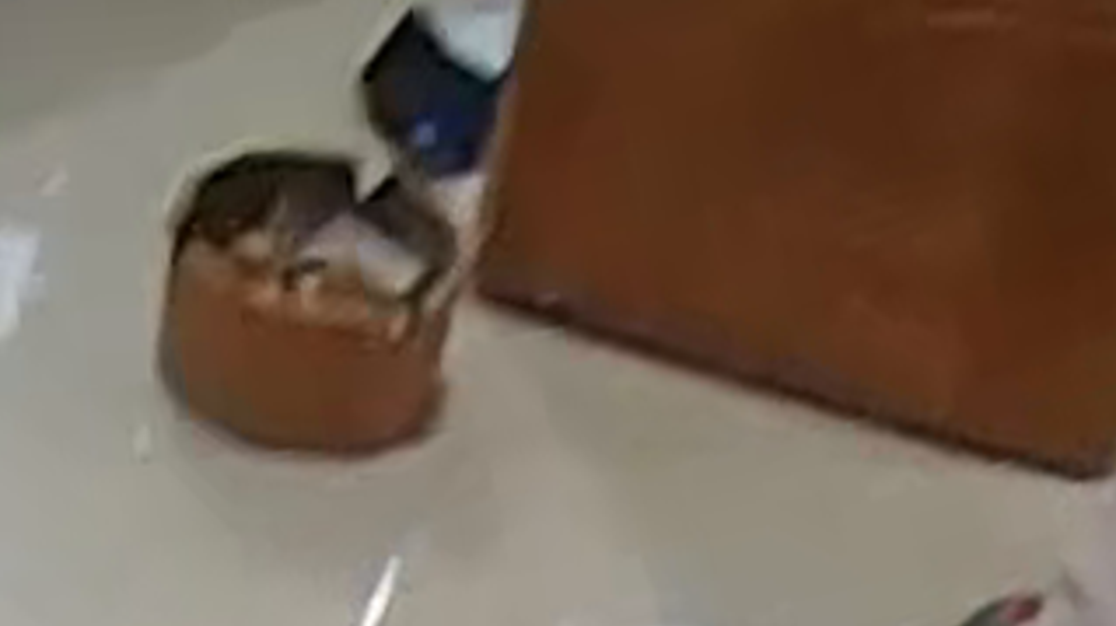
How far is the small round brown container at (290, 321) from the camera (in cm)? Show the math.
Edge pixels: (309, 149), (309, 455)
Actual size ~ 8.5 cm
Size in pixels = 455 - 149 = 306 px
Focal length ~ 2800 px
Depth = focal length * actual size / size in pixels = 2800 * 8.5 / 306 = 77.8 cm
